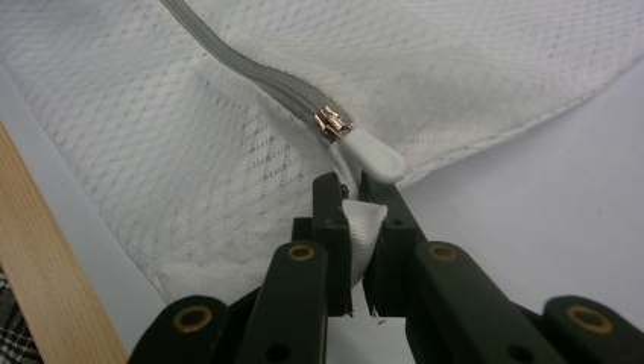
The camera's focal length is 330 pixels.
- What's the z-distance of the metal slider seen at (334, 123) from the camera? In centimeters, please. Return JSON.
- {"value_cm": 10.0}
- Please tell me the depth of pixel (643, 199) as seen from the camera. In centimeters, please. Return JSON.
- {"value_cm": 14.7}
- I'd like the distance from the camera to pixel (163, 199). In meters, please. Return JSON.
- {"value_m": 0.128}
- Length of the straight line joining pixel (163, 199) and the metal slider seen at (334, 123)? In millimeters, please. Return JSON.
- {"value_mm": 76}
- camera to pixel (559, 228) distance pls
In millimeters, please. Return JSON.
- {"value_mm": 141}
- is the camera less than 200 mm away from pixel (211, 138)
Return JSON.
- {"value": true}
